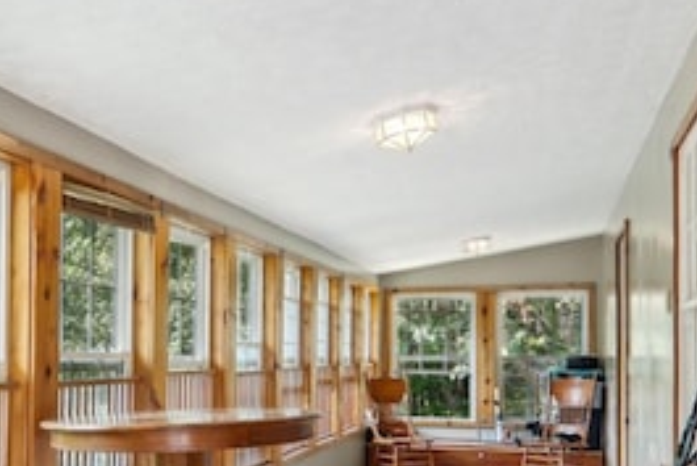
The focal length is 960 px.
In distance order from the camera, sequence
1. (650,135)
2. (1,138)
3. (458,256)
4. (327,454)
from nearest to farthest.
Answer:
(1,138) → (650,135) → (327,454) → (458,256)

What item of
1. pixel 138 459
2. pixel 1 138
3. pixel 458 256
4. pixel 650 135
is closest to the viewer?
pixel 1 138

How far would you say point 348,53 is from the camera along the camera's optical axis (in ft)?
10.9

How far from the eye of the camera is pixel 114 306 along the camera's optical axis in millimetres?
3966

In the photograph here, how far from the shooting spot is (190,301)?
507 centimetres

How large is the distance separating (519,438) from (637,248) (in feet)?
12.6

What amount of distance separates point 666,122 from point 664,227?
478 mm

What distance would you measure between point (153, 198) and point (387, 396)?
5.38 metres

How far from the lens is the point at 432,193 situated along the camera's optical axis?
6163 mm

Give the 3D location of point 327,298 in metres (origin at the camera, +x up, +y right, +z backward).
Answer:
(-0.57, -0.19, -8.15)

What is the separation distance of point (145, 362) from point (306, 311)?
3280mm

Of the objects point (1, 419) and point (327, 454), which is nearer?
point (1, 419)

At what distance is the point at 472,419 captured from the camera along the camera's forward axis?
1013cm

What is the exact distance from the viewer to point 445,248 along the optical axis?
8968mm

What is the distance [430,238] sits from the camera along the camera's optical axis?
320 inches

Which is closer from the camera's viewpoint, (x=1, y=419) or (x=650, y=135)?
(x=1, y=419)

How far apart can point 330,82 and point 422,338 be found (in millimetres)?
7107

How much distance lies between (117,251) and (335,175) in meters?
1.49

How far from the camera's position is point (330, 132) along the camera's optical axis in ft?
14.2

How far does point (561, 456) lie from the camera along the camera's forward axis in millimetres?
8501

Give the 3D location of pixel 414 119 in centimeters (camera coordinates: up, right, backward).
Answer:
(45, 25, -413)

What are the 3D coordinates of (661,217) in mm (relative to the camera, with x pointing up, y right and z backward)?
(50, 1434, -4786)

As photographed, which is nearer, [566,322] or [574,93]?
[574,93]
